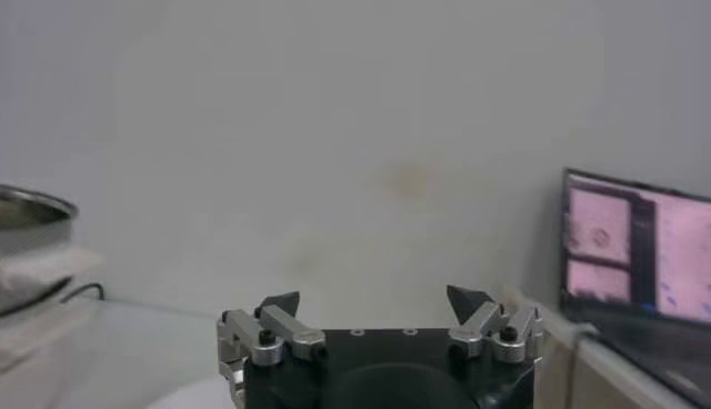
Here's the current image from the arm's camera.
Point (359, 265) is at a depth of 690 mm.
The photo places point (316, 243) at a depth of 681 mm.
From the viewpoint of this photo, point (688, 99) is 693 mm away.
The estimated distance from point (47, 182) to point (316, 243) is 491 mm.
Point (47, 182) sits 646 mm from the camera.
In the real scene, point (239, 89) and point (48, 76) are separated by 330 mm, point to point.
